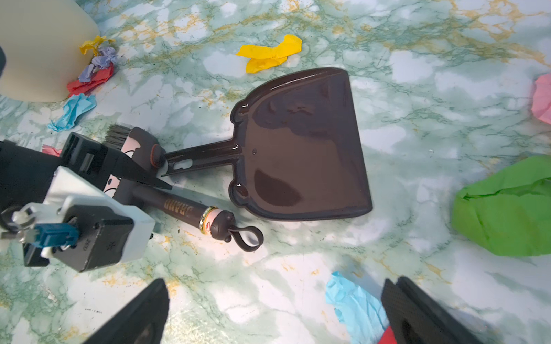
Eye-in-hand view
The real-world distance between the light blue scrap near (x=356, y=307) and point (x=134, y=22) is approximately 22.2 inches.
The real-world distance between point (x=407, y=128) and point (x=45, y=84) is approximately 22.2 inches.
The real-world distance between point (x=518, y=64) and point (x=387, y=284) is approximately 10.7 inches.
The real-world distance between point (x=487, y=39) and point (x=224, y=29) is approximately 13.3 inches.
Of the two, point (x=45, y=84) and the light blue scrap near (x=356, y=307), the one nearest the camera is the light blue scrap near (x=356, y=307).
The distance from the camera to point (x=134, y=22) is 17.2 inches.
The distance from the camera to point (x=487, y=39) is 9.2 inches.
